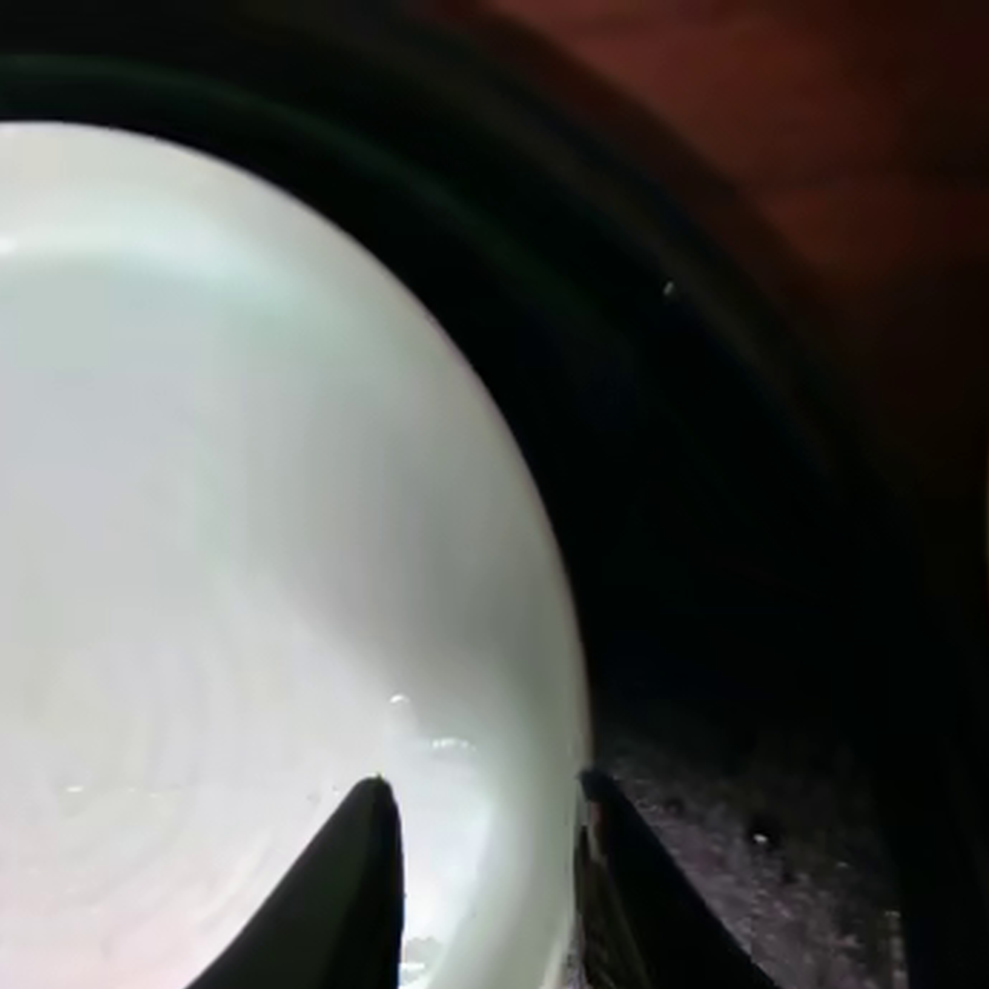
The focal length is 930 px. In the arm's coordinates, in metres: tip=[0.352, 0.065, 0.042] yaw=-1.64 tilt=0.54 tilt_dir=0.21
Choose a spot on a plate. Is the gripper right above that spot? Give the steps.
Plate: pixel (58, 557)
Spot straight below the gripper: (517, 774)
Gap right in the picture ≈ -0.073 m
Gap up in the picture ≈ 0.032 m
Picture right, in the arm's axes = (cos(yaw), sin(yaw)) = (cos(-1.64), sin(-1.64)) = (-0.069, -0.998)
Picture up, in the arm's axes = (-sin(yaw), cos(yaw)) = (0.998, -0.069)
Move = gap right · picture right + gap up · picture up = -0.073 · (-0.069, -0.998) + 0.032 · (0.998, -0.069) = (0.037, 0.071) m
New position = tip + move = (0.352, 0.065) + (0.037, 0.071) = (0.389, 0.136) m
Length of the move = √(0.037² + 0.071²) = 0.080 m
Lined up (within 0.02 m)? 0.080 ≥ 0.02, so no
